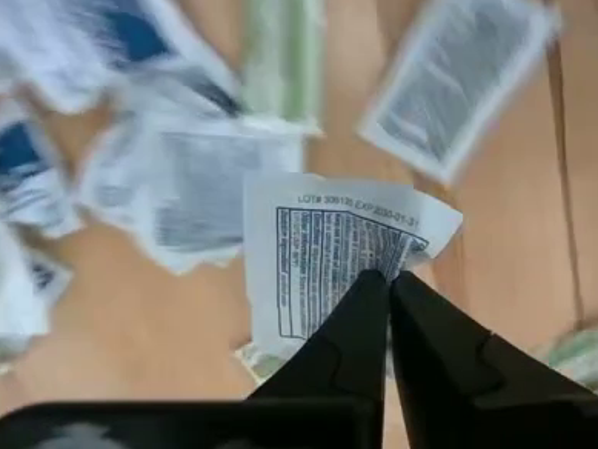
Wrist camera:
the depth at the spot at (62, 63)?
The spot at (62, 63) sits 0.153 meters from the camera.

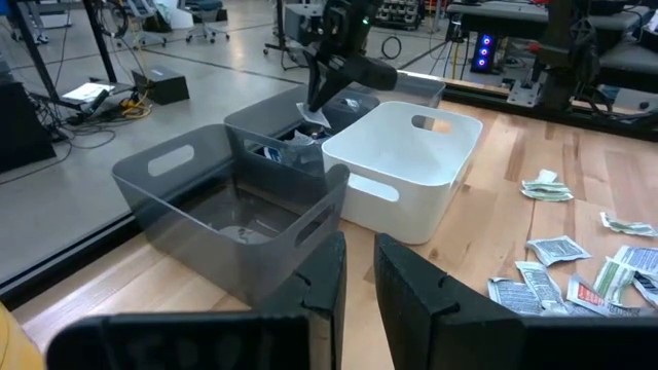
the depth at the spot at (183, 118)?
The spot at (183, 118) sits 2.828 meters from the camera.

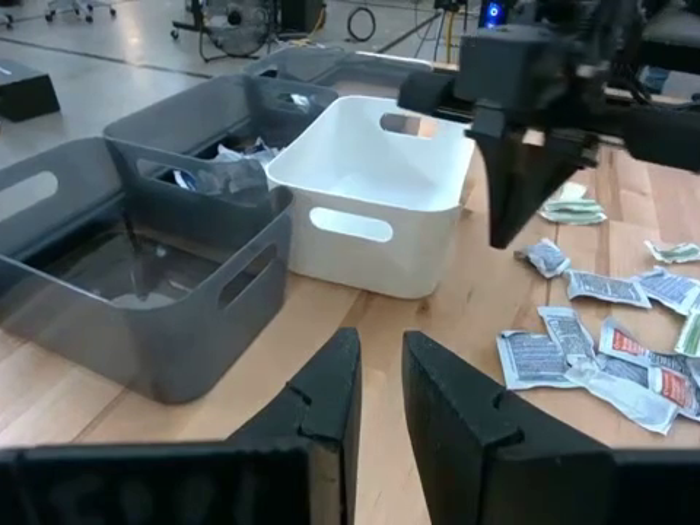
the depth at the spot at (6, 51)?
The spot at (6, 51) sits 3.669 meters from the camera.

